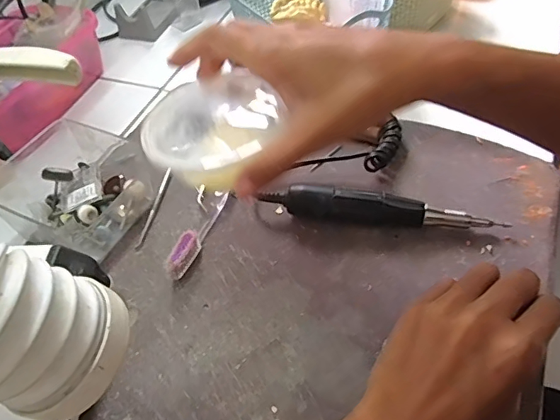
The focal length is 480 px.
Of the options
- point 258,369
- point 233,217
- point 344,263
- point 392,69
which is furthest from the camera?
point 233,217

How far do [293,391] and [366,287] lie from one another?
0.092m

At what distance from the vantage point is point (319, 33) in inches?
10.81

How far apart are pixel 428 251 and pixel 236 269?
0.147m

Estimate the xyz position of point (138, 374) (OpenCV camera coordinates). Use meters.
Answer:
(-0.095, 0.110, 0.320)

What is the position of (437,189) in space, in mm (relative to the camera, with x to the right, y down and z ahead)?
(133, -17, 404)

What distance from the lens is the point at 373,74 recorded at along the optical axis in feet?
0.840

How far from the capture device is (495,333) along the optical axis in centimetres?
24.0

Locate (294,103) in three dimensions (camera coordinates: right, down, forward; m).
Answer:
(0.008, -0.062, 0.278)

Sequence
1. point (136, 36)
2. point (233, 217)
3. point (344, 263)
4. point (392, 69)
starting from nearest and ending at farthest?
1. point (392, 69)
2. point (344, 263)
3. point (233, 217)
4. point (136, 36)

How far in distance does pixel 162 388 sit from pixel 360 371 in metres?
0.130

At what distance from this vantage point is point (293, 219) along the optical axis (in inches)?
15.35

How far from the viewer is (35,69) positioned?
1.332 feet

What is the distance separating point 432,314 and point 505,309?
0.121ft

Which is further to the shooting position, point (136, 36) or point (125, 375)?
point (136, 36)

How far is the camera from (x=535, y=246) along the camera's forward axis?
1.171ft

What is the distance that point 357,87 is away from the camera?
260mm

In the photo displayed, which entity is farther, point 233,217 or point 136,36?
point 136,36

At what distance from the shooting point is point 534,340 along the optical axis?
0.798 feet

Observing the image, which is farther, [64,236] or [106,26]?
[106,26]

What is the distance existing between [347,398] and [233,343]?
8.4 cm

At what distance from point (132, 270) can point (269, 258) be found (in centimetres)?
10.7

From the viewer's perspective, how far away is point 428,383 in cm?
24.8
